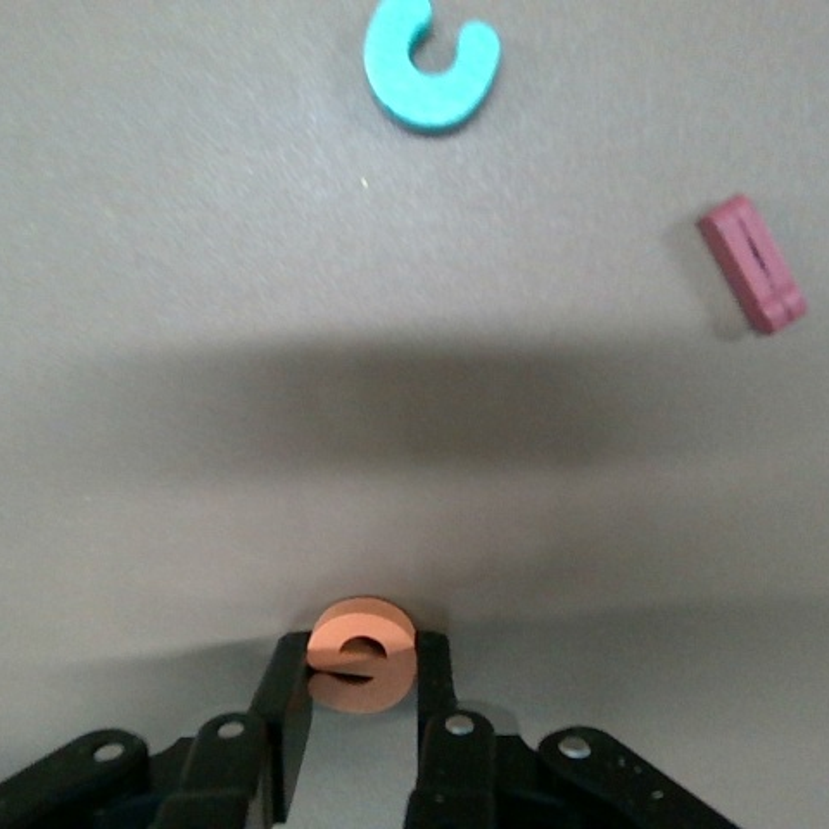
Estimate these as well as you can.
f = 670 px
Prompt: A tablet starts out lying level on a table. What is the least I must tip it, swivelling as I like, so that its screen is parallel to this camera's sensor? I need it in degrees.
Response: roughly 11°

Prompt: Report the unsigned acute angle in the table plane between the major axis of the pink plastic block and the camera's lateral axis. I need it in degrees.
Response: roughly 57°

